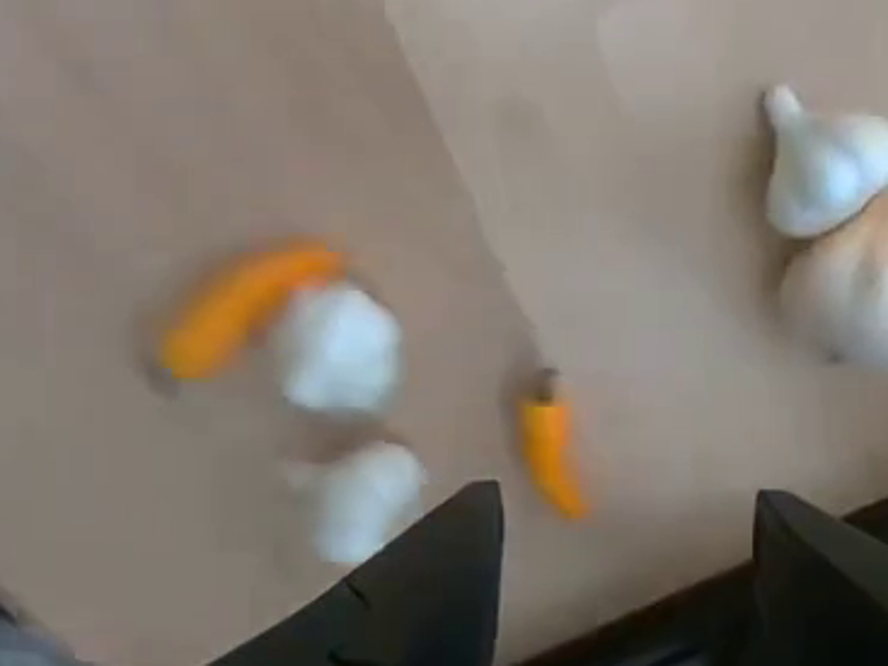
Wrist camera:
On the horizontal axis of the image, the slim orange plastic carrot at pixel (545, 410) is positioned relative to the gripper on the left.
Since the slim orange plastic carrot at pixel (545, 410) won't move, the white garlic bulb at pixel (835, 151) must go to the left in the image to meet it.
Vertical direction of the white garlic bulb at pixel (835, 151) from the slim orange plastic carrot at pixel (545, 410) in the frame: up
